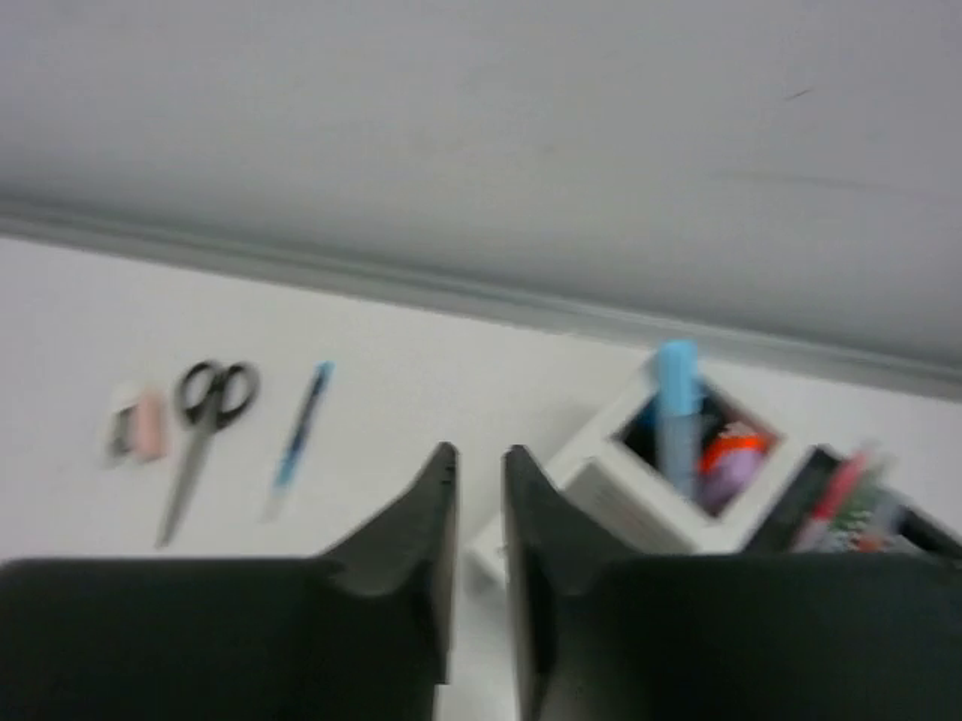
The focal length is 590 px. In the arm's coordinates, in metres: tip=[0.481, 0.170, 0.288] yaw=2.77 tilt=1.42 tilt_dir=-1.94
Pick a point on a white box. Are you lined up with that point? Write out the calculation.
White box: pixel (598, 472)
Going straight down, the gripper lands at: (485, 639)
Gap right in the picture ≈ 0.066 m
Gap up in the picture ≈ 0.072 m
Picture right, in the arm's axes = (cos(yaw), sin(yaw)) = (cos(2.77), sin(2.77)) = (-0.932, 0.363)
Picture up, in the arm's axes = (-sin(yaw), cos(yaw)) = (-0.363, -0.932)
Move = gap right × picture right + gap up × picture up = 0.066 × (-0.932, 0.363) + 0.072 × (-0.363, -0.932) = (-0.088, -0.043) m
New position = tip + move = (0.481, 0.170) + (-0.088, -0.043) = (0.393, 0.127) m
Distance to move = √((-0.088)² + (-0.043)²) = 0.098 m
Lined up (within 0.02 m)? 0.098 ≥ 0.02, so no
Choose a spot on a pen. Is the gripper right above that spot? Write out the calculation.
Pen: pixel (286, 473)
Going straight down, the gripper lands at: (485, 639)
Gap right in the picture ≈ -0.155 m
Gap up in the picture ≈ 0.120 m
Picture right, in the arm's axes = (cos(yaw), sin(yaw)) = (cos(2.77), sin(2.77)) = (-0.932, 0.363)
Picture up, in the arm's axes = (-sin(yaw), cos(yaw)) = (-0.363, -0.932)
Move = gap right × picture right + gap up × picture up = -0.155 × (-0.932, 0.363) + 0.120 × (-0.363, -0.932) = (0.101, -0.168) m
New position = tip + move = (0.481, 0.170) + (0.101, -0.168) = (0.582, 0.002) m
Distance to move = √(0.101² + (-0.168)²) = 0.196 m
Lined up (within 0.02 m)? 0.196 ≥ 0.02, so no
